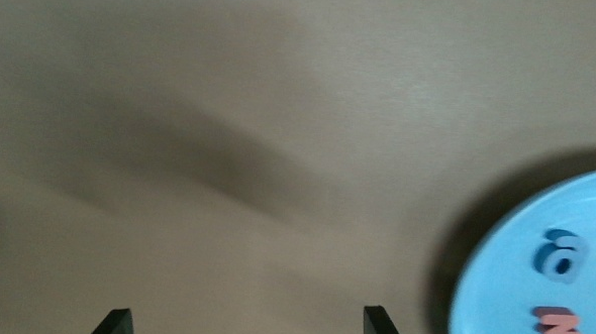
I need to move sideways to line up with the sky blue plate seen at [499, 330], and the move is 16.5 centimeters right.
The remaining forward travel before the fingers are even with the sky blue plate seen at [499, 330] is 9.3 centimeters.
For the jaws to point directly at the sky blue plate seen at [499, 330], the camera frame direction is down.
